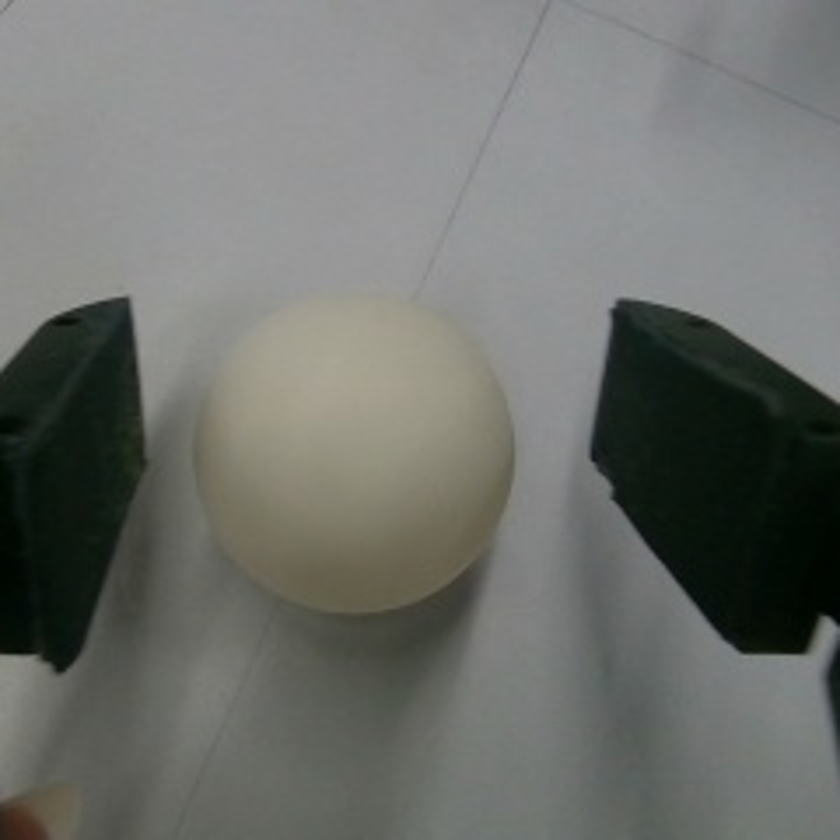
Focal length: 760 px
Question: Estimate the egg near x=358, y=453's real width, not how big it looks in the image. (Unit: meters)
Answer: 0.037 m

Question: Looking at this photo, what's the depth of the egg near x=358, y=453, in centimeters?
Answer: 8.0 cm

